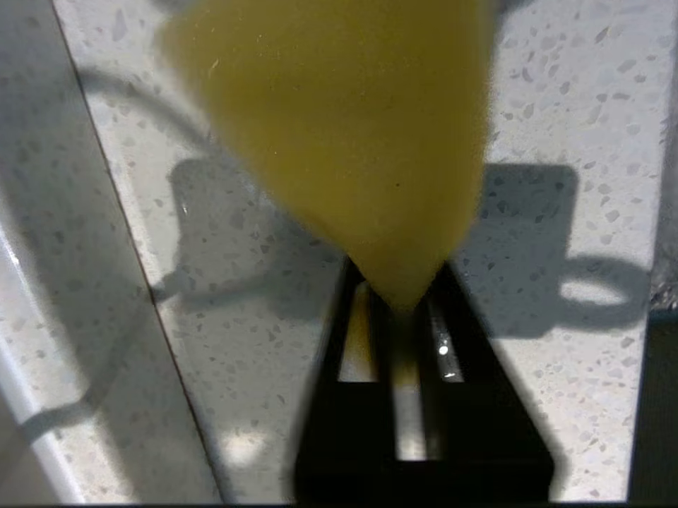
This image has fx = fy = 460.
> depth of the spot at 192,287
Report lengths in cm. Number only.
14.3
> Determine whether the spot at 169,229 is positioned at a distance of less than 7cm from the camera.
no
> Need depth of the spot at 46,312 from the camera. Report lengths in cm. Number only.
10.7
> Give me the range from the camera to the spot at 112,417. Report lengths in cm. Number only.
12.4
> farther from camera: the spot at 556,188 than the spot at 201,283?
no
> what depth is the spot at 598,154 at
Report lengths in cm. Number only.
11.7
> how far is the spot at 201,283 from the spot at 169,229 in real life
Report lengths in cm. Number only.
1.9
